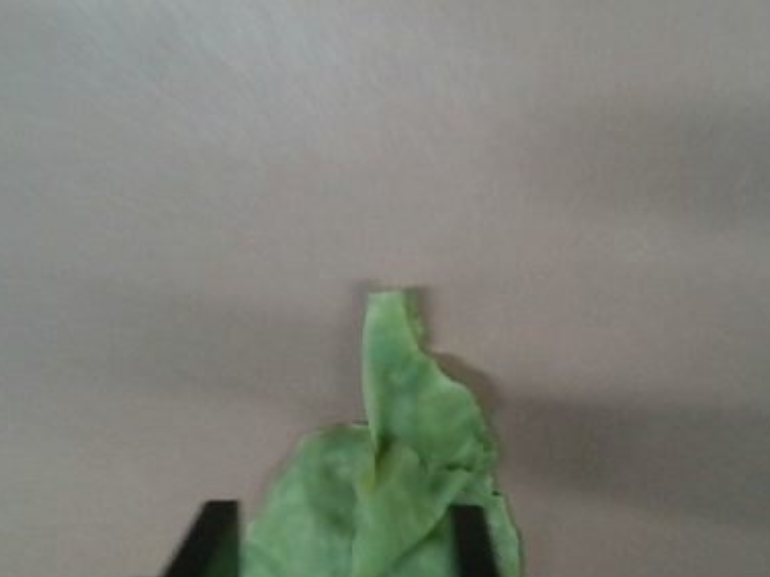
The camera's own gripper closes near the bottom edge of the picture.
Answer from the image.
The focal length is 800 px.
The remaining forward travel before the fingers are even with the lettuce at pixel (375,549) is 89 mm.
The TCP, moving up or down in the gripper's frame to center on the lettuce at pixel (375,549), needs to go 36 mm down.
